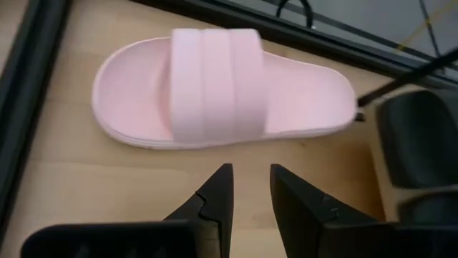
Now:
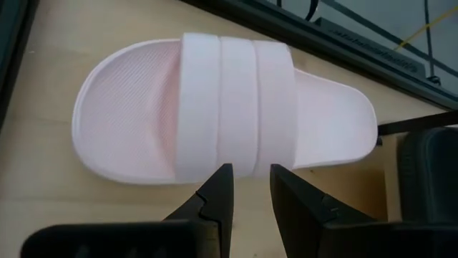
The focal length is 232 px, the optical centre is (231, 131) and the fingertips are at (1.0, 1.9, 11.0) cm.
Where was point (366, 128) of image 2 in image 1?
[343, 101]
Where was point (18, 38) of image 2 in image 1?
[54, 44]
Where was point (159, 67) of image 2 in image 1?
[156, 58]
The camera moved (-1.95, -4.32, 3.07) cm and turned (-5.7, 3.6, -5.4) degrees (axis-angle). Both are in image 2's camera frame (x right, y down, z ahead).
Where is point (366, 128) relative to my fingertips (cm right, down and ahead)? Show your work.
Match in image 1: (343, 101)
Lens distortion: small
With the camera's turn undone = (343, 101) rotated by (5.7, -3.6, 5.4) degrees = (330, 88)
Parallax in y = 88 - 128 = -40 px
Pixels from centre = 88 - 131 = -43 px
Depth = (focal length * move down - pixels from centre * move ahead) / parallax = (232 * (-4.32) - (-43) * 3.07) / (-40) = (-1002.24 - (-132.01)) / (-40) = -870.23 / (-40) = 21.8 cm
Right of the camera: about 12.9 cm
Down from the camera: about -0.3 cm
From the fingertips = (right, down, depth) - fingertips = (12.9, -0.3, 21.8) - (1.0, 1.9, 11.0) = (11.9, -2.2, 10.8) cm
If I closed now, would that point be between the fingertips? no
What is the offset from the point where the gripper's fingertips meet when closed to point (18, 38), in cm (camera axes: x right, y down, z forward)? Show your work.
Match in image 1: (54, 44)
Lens distortion: small
With the camera's turn undone = (54, 44) rotated by (5.7, -3.6, 5.4) degrees = (31, -8)
Parallax in y = -8 - 38 = -46 px
Pixels from centre = -8 - 131 = -139 px
Depth = (focal length * move down - pixels from centre * move ahead) / parallax = (232 * (-4.32) - (-139) * 3.07) / (-46) = (-1002.24 - (-426.73)) / (-46) = -575.51 / (-46) = 12.5 cm
Right of the camera: about -11.6 cm
Down from the camera: about -5.1 cm
From the fingertips = (right, down, depth) - fingertips = (-11.6, -5.1, 12.5) - (1.0, 1.9, 11.0) = (-12.6, -7.0, 1.5) cm
If I closed now, would that point be between the fingertips? no
